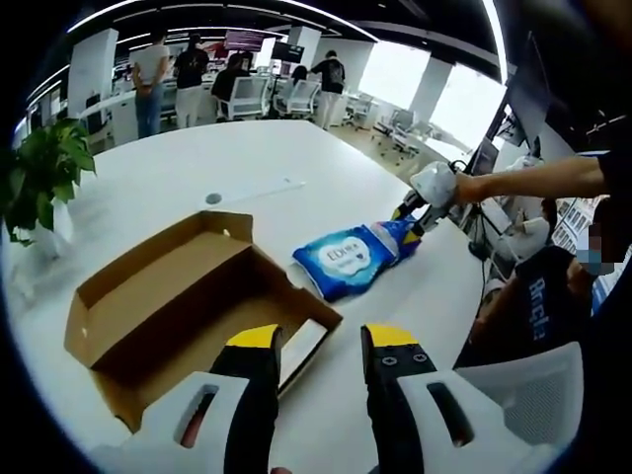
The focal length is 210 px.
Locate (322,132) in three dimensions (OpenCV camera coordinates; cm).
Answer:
(-0.6, -52.3, 97.6)

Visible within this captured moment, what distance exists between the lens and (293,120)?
102.6cm

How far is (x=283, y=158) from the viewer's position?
0.657 meters

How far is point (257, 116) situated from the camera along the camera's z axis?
7.455 ft

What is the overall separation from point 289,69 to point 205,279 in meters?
4.024

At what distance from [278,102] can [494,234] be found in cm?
323.7

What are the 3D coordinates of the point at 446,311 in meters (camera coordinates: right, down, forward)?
(0.271, 0.167, 0.381)

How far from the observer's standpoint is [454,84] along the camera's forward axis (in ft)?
9.932

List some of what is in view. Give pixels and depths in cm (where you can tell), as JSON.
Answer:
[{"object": "green potted plant", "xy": [39, 178]}, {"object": "round white table", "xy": [148, 188], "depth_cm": 39.5}]

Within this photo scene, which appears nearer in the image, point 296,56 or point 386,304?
point 386,304

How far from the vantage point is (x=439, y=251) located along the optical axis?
0.529 m

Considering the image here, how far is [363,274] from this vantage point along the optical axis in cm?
36.0

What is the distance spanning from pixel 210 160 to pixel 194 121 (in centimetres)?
237.5

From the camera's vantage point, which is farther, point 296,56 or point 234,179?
point 296,56

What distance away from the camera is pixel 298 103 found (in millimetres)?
2644

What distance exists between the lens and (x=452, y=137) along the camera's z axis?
3612 mm

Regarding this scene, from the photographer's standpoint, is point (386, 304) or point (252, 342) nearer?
point (252, 342)

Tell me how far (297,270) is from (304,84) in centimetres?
305.4
